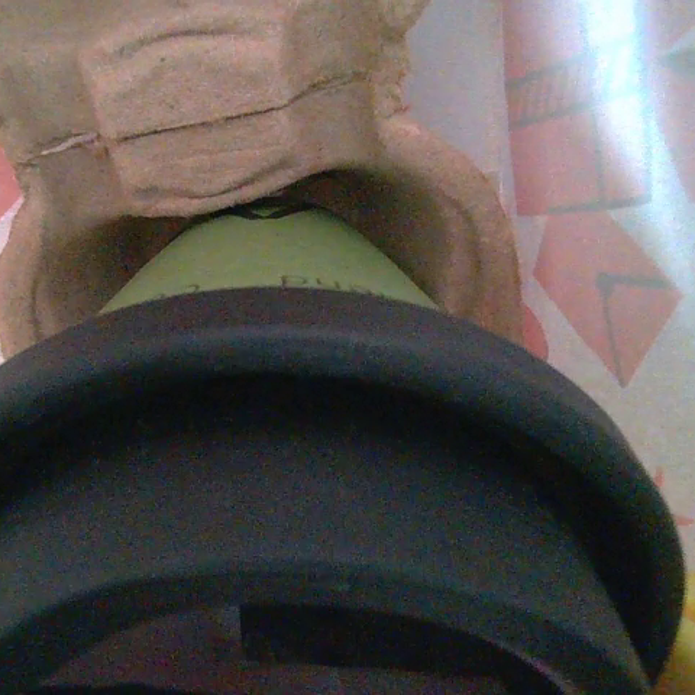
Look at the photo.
vertically in the picture, does the brown pulp carrier at pixel <228, 87> go down or up to reach the takeout coffee at pixel <271, 270>? down
Tell me: right or left, which way does the brown pulp carrier at pixel <228, 87> have to move to be centred across the width of the photo? right
